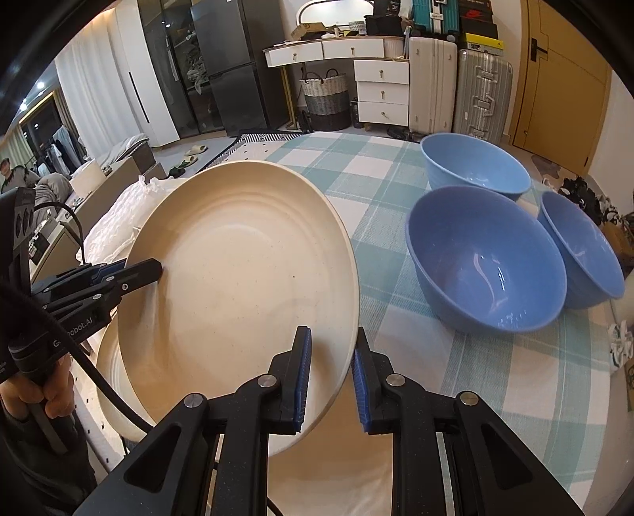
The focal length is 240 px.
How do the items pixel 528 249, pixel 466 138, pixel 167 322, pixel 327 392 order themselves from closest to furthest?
pixel 327 392 → pixel 167 322 → pixel 528 249 → pixel 466 138

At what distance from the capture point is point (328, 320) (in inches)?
5.06

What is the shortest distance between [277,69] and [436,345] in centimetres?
289.9

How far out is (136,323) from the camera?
14.9 centimetres

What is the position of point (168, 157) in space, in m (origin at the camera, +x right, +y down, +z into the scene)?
(-2.249, -1.633, 2.572)

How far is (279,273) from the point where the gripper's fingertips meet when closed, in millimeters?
55

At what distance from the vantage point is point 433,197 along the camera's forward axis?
254mm

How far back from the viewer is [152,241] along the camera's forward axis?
0.554ft

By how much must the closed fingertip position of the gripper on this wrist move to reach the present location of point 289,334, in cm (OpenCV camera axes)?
(-2.4, 0.0, 1.2)

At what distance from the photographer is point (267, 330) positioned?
0.487ft

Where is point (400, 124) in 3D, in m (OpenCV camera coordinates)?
(0.613, -1.243, 1.678)

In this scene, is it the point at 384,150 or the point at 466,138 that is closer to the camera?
the point at 466,138

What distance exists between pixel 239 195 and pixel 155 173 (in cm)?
206.4

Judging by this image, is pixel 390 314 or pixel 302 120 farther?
pixel 302 120

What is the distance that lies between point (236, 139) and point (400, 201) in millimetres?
2635

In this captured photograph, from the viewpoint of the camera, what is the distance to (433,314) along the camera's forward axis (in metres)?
0.254

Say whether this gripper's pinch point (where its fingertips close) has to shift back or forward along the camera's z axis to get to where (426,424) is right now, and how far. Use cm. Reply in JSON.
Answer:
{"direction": "back", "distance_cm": 7.5}

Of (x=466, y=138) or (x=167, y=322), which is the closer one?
(x=167, y=322)

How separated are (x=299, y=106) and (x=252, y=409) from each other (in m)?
2.980

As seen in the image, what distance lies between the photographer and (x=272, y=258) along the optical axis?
0.522 feet

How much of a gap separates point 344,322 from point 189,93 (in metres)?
3.741

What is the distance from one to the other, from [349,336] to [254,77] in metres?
2.700

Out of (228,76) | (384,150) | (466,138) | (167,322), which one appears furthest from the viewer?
(228,76)

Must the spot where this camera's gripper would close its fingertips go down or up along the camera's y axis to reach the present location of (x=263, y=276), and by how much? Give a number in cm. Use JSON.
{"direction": "up", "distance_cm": 3.4}

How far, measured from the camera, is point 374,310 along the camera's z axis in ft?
0.869

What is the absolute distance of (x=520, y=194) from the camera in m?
0.244

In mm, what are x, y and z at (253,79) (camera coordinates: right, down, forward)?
(-759, -1974, 1784)
